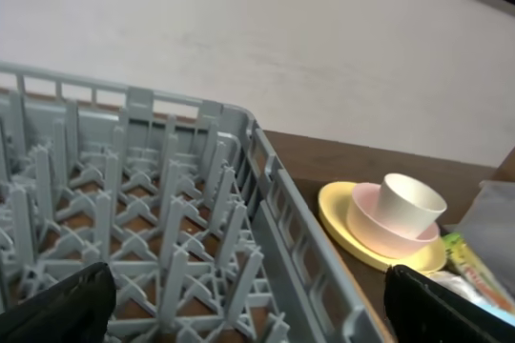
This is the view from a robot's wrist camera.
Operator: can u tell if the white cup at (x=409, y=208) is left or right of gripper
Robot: right
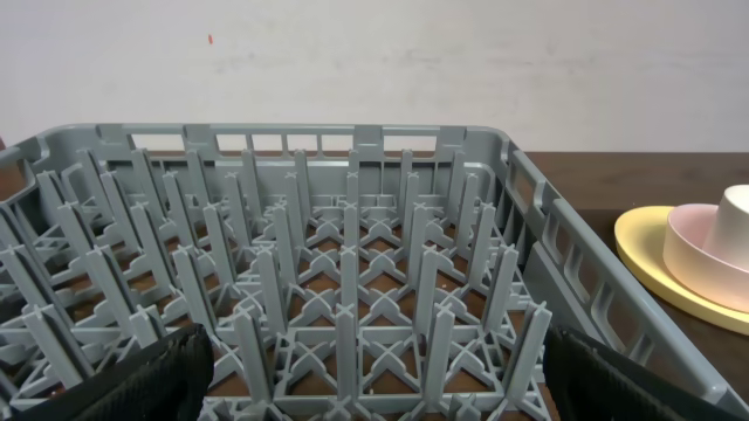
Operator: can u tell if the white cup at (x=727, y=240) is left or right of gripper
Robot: right
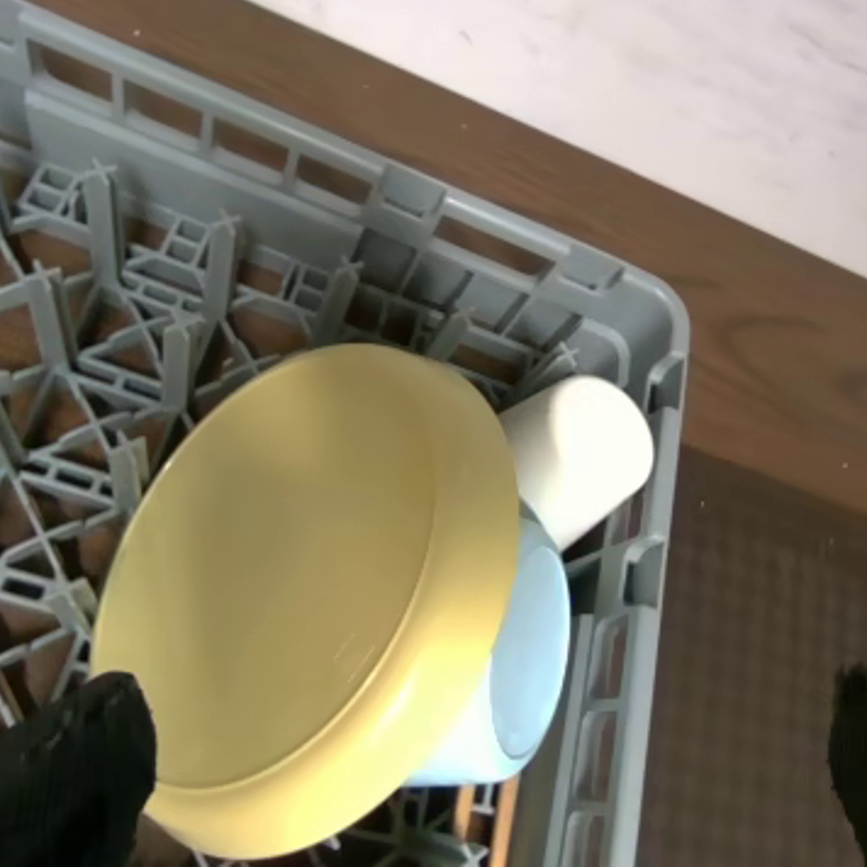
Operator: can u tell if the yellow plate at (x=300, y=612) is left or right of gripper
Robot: left
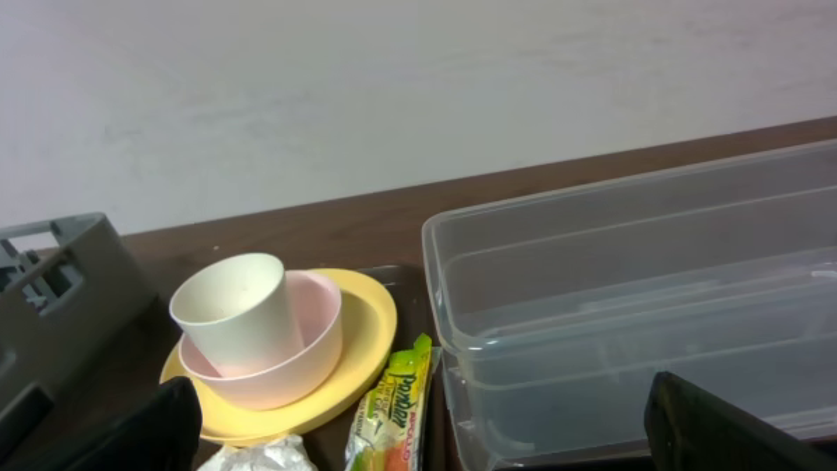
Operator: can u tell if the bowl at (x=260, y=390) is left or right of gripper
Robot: left
